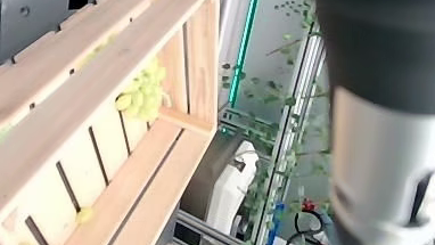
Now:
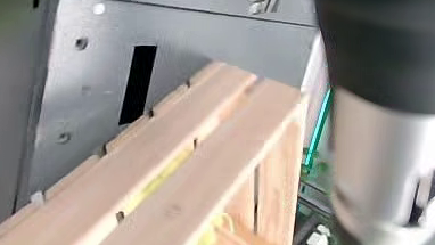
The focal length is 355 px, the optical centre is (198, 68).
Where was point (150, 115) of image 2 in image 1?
[94, 3]
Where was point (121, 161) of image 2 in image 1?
[72, 34]
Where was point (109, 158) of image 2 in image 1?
[63, 33]
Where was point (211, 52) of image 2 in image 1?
out of view
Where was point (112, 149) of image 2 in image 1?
[65, 27]
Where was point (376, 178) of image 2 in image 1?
on the gripper
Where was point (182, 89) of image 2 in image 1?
out of view
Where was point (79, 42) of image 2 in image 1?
out of view
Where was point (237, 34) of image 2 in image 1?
out of view
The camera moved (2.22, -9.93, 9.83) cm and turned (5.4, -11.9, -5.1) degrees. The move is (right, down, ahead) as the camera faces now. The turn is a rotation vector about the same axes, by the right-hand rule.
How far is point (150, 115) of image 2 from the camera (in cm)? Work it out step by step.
In image 1: (94, 3)
Lens distortion: small
Corrected for the turn = (94, 3) rotated by (-5.4, 11.9, 5.1) degrees = (176, 34)
Disparity in y = 34 − 115 = -81 px
Pixels from centre = 34 − 68 = -34 px
Depth = (focal length × move down − pixels from centre × move ahead) / disparity = (355 × (-9.93) − (-34) × 9.83) / (-81) = (-3525.15 − (-334.22)) / (-81) = -3190.93 / (-81) = 39.4 cm
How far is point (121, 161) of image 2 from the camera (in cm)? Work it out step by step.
In image 1: (72, 34)
Lens distortion: small
Corrected for the turn = (72, 34) rotated by (-5.4, 11.9, 5.1) degrees = (153, 61)
Disparity in y = 61 − 161 = -100 px
Pixels from centre = 61 − 68 = -7 px
Depth = (focal length × move down − pixels from centre × move ahead) / disparity = (355 × (-9.93) − (-7) × 9.83) / (-100) = (-3525.15 − (-68.81)) / (-100) = -3456.34 / (-100) = 34.6 cm
